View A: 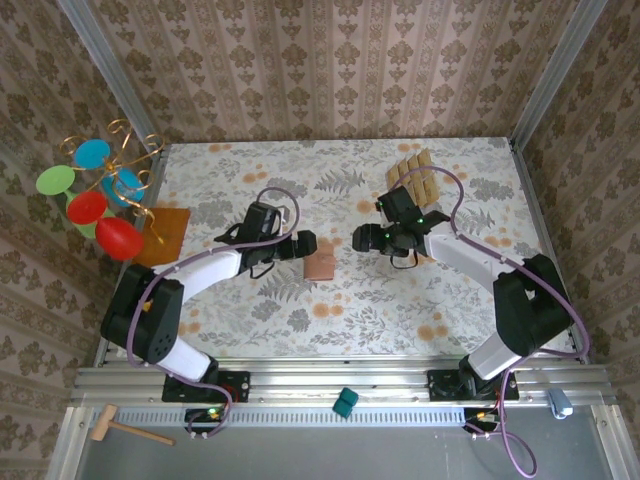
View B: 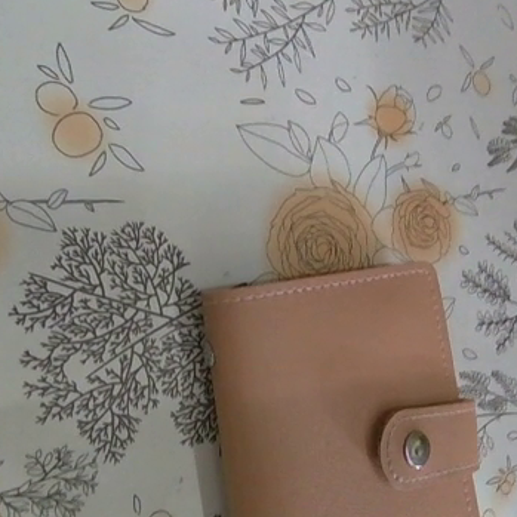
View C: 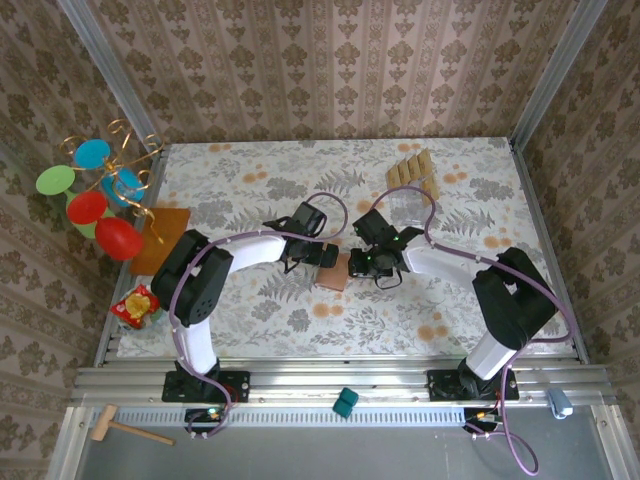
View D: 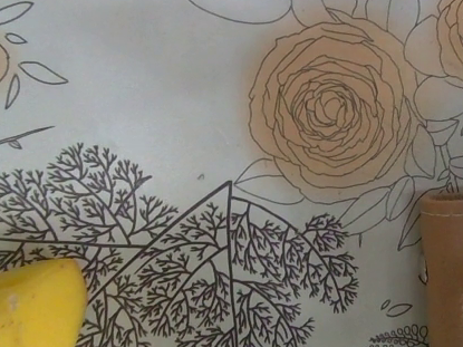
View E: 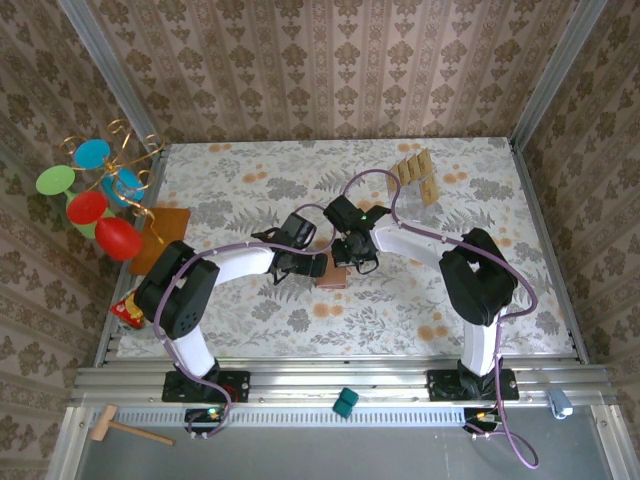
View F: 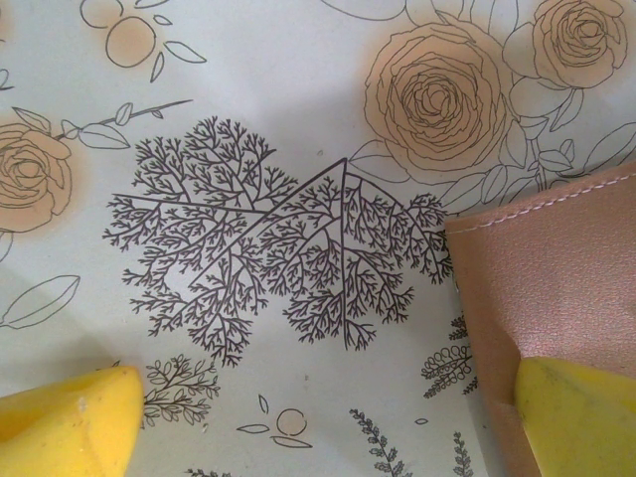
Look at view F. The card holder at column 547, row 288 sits 94 mm from the camera.
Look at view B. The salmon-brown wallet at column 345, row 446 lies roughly 63 mm from the fingertips.
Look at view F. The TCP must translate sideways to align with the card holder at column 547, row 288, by 53 mm right.
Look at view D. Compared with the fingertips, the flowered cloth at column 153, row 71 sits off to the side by 33 mm left.
